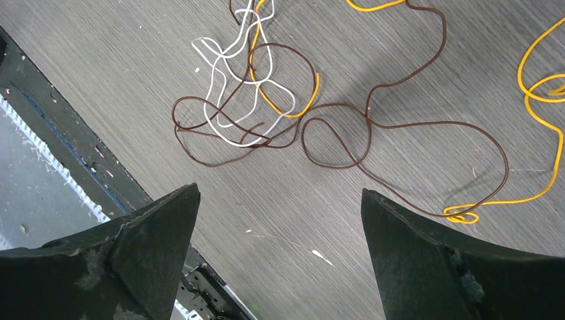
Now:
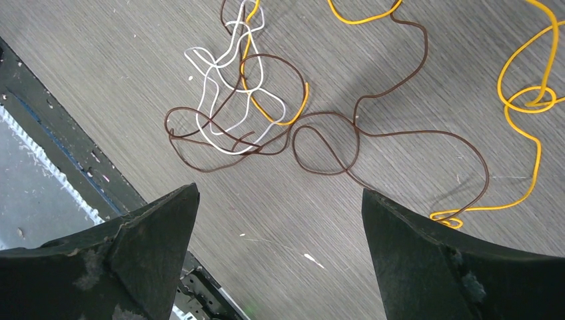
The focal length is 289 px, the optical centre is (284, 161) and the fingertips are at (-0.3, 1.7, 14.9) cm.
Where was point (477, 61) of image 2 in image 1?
[496, 49]
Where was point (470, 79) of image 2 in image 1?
[489, 68]
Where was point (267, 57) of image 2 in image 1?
[276, 46]
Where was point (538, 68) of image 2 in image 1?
[561, 55]
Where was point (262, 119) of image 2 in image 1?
[270, 111]
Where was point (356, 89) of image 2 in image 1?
[368, 79]
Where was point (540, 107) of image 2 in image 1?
[562, 96]
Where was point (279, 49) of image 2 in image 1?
[289, 38]
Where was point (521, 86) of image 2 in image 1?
[543, 74]
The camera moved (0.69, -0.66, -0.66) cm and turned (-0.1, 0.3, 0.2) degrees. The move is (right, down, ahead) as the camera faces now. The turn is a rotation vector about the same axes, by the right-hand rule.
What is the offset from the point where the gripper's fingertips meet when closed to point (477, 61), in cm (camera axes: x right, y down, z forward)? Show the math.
In image 1: (496, 49)
Lens distortion: small
Corrected for the turn = (496, 49) rotated by (0.1, -0.3, -0.2) degrees = (493, 48)
Shift in x = 493 - 477 = 16 px
Pixels from centre = 493 - 284 = 209 px
Depth = (focal length * move right - pixels from centre * move ahead) / shift = (289 * 0.69 - 209 * (-0.66)) / 16 = (199.41 - (-137.94)) / 16 = 337.35 / 16 = 21.1 cm
Right of the camera: about 14.3 cm
Down from the camera: about -7.3 cm
From the fingertips = (right, down, depth) - fingertips = (14.3, -7.3, 21.1) - (-0.3, 1.7, 14.9) = (14.6, -9.0, 6.2) cm
Between the fingers? no
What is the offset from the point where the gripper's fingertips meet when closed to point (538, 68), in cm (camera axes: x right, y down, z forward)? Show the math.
In image 1: (561, 55)
Lens distortion: small
Corrected for the turn = (561, 55) rotated by (0.1, -0.3, -0.2) degrees = (558, 54)
Shift in x = 558 - 538 = 20 px
Pixels from centre = 558 - 284 = 274 px
Depth = (focal length * move right - pixels from centre * move ahead) / shift = (289 * 0.69 - 274 * (-0.66)) / 20 = (199.41 - (-180.84)) / 20 = 380.25 / 20 = 19.0 cm
Right of the camera: about 16.9 cm
Down from the camera: about -6.2 cm
From the fingertips = (right, down, depth) - fingertips = (16.9, -6.2, 19.0) - (-0.3, 1.7, 14.9) = (17.2, -7.9, 4.1) cm
Between the fingers? no
